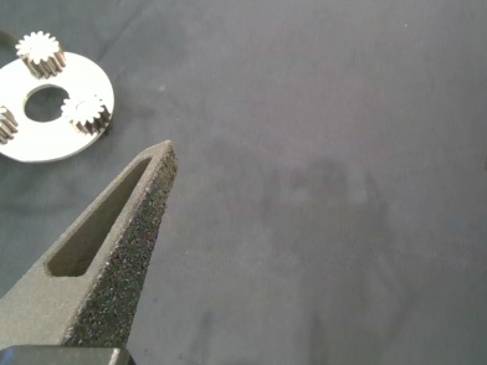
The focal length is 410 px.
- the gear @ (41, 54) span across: 5 cm.
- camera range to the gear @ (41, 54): 44 cm.
